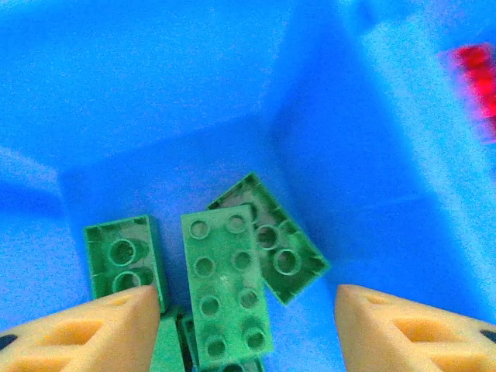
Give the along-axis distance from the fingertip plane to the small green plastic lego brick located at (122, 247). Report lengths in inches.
approx. 2.3 in
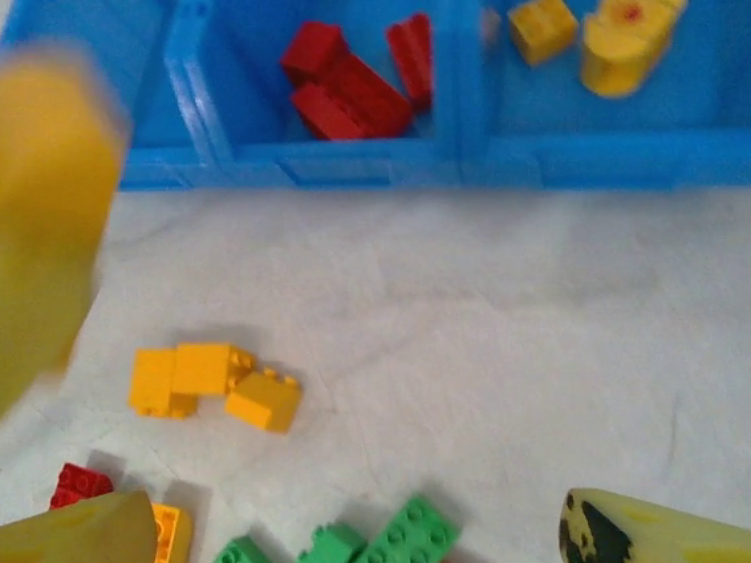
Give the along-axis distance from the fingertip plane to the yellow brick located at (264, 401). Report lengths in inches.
approx. 7.4 in
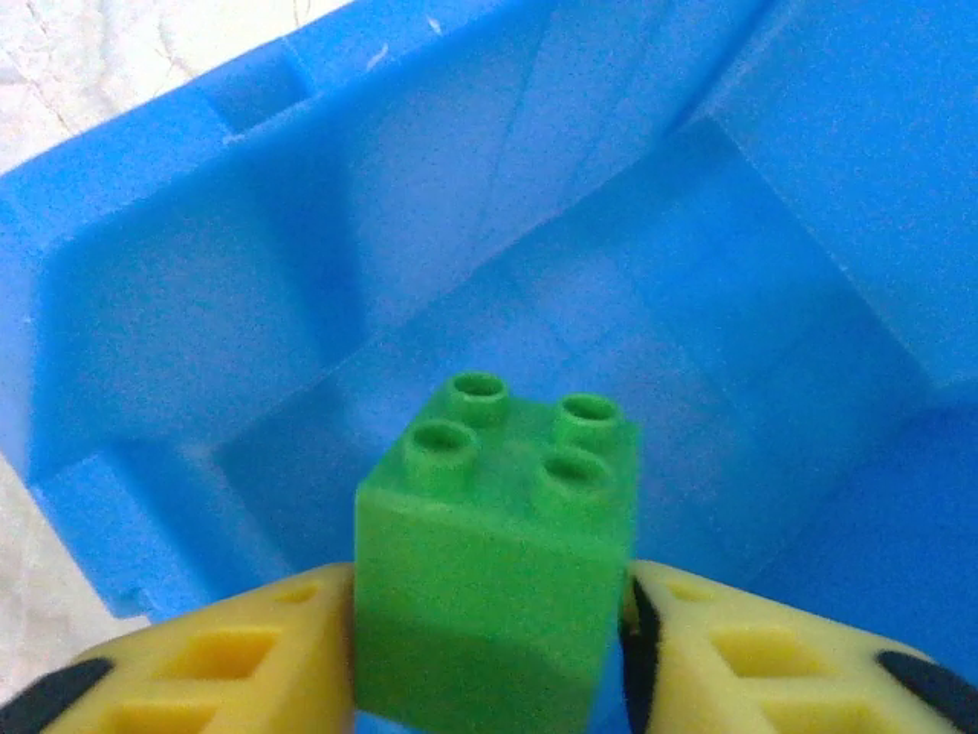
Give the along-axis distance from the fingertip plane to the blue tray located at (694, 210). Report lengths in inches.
approx. 5.6 in
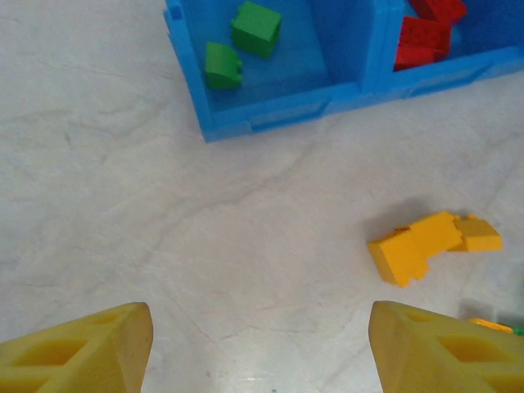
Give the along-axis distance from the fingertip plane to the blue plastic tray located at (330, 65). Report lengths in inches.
approx. 11.1 in
